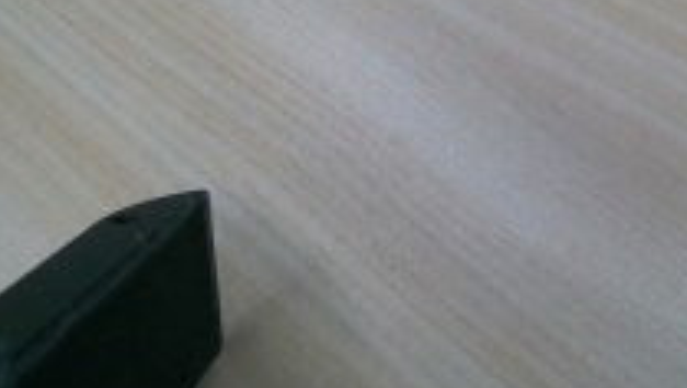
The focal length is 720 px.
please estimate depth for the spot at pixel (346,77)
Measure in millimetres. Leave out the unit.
122
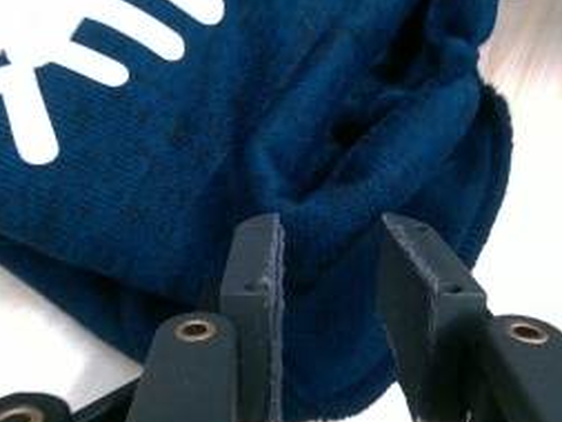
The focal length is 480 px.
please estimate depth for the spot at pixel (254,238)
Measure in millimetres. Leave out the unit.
95
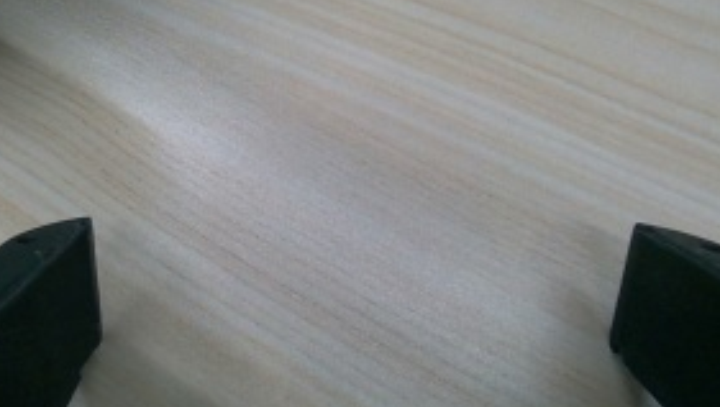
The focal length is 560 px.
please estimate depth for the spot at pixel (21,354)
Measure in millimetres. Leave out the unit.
57
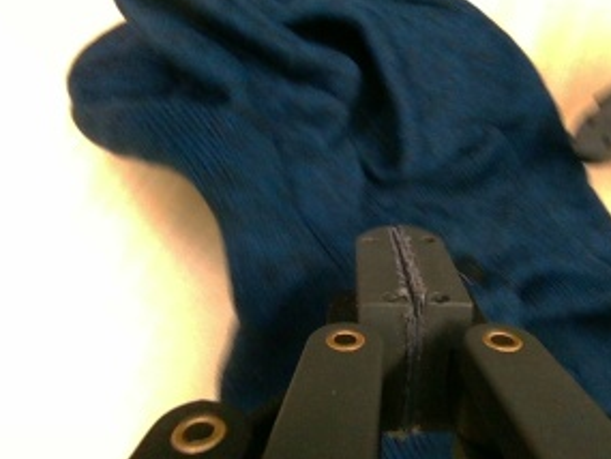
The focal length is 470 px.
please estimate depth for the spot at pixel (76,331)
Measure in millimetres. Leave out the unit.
195
